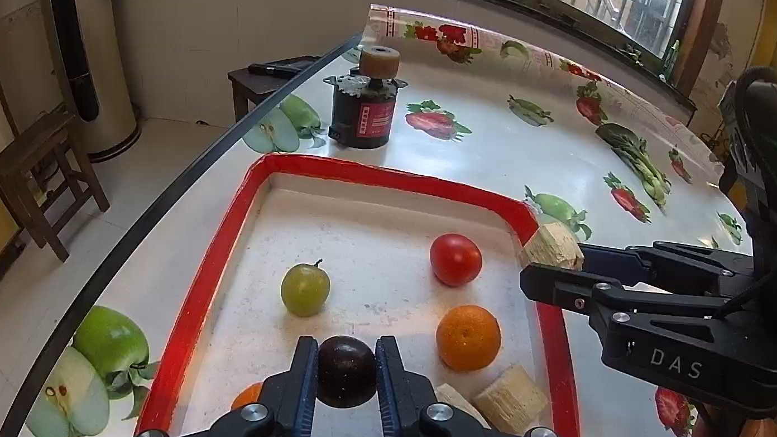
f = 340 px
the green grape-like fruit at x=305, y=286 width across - 2.7 centimeters.
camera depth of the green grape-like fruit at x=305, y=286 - 17.9 centimeters.
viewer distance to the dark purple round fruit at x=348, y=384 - 10.7 centimeters.
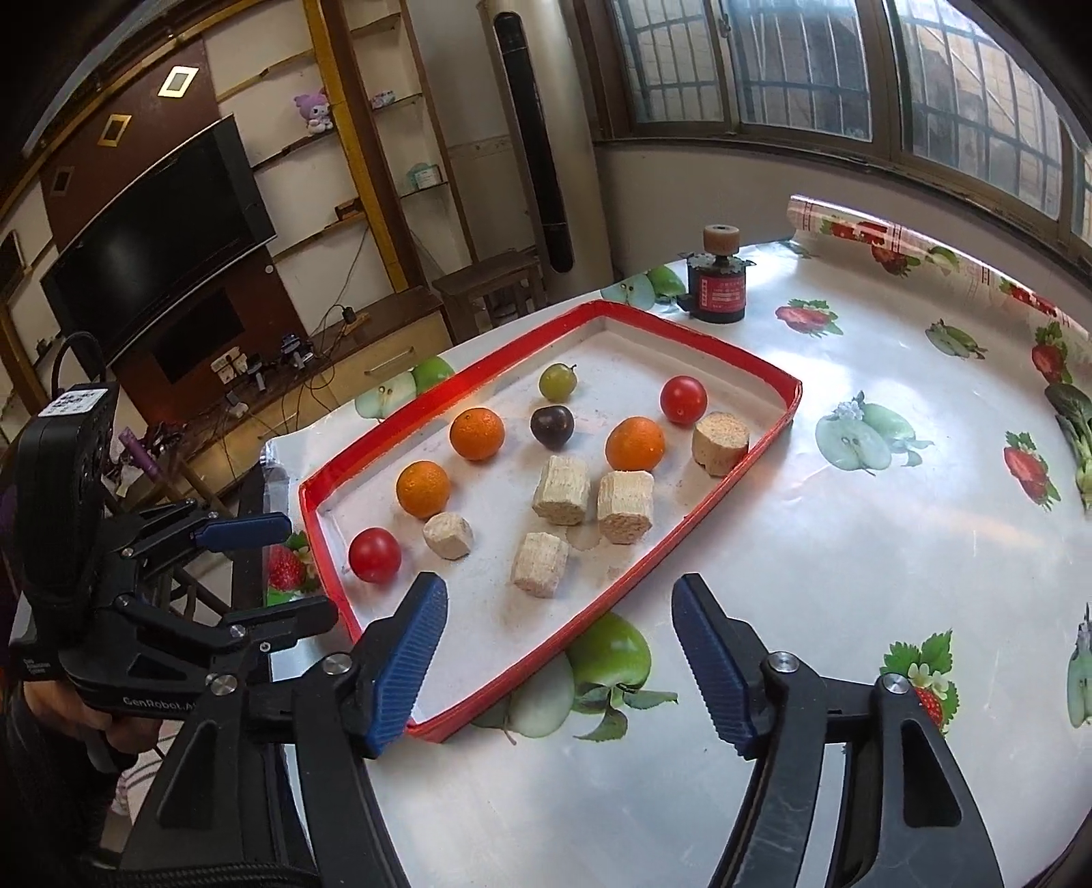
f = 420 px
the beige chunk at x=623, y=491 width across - 2.7 centimeters.
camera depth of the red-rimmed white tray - 19.6 centimeters.
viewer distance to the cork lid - 30.6 centimeters.
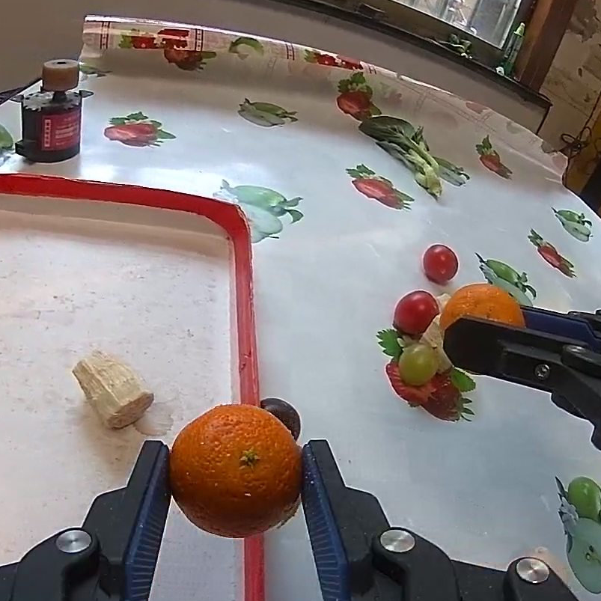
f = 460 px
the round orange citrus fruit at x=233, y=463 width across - 3.3 centimeters.
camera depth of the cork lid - 32.8 centimeters.
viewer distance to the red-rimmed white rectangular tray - 27.9 centimeters.
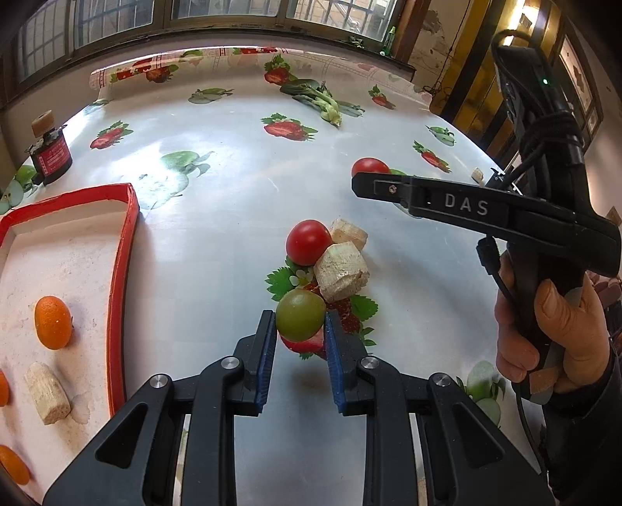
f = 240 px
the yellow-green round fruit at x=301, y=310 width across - 2.4 centimeters.
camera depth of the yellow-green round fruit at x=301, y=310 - 11.2 centimeters.
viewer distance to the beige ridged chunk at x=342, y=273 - 14.2 centimeters.
